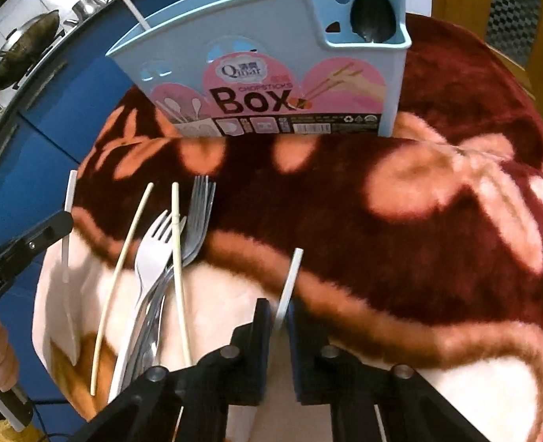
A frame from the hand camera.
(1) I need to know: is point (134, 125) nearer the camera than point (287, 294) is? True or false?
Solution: false
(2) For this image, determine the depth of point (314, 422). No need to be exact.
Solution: Around 88 mm.
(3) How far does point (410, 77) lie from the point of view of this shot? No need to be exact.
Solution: It's 166 mm away.
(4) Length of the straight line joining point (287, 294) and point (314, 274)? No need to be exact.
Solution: approx 17 mm
